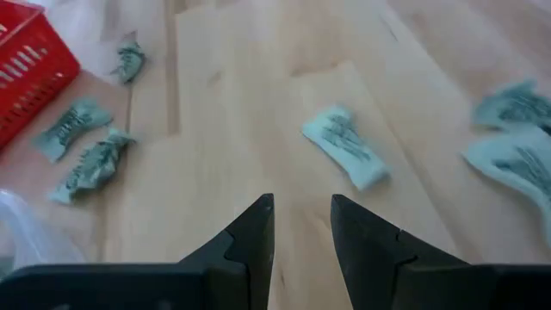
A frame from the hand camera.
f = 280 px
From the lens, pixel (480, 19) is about 0.186 m away.
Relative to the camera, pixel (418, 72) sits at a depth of 0.177 m.
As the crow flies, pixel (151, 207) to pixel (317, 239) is 0.106 m.
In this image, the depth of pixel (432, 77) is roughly 0.173 m.
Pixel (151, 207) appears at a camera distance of 0.176 m.
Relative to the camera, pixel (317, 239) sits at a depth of 0.142 m.
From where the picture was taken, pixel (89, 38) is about 0.300 m away.
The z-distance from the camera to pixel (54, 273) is 0.035 m.
